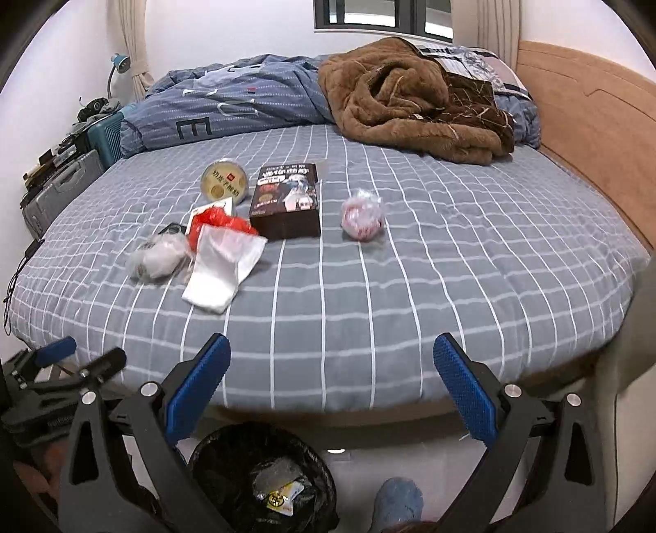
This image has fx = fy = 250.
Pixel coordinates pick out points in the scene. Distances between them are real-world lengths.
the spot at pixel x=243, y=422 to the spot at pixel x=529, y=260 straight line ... 22 in
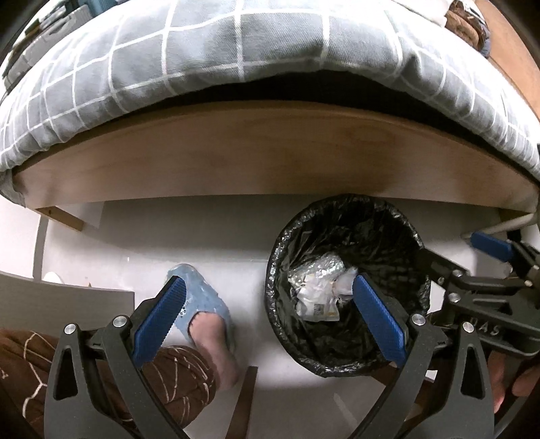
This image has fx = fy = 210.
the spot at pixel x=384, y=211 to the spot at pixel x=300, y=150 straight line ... 8 in
